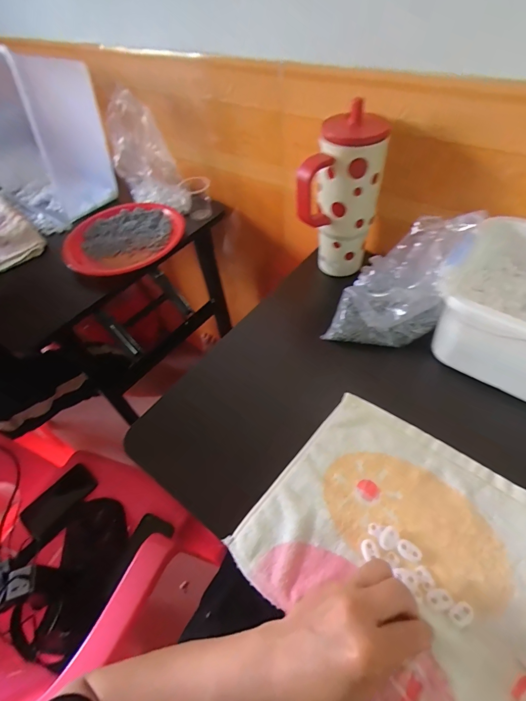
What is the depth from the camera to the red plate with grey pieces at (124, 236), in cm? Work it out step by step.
Edges: (63, 261), (183, 217)
Real span across the view: about 25.6 cm
Span in pixels = sqrt((183 - 63)^2 + (261 - 217)^2) = 128 px
Focal length: about 350 px
Depth = focal length * real span / span in pixels = 350 * 25.6 / 128 = 70.0 cm
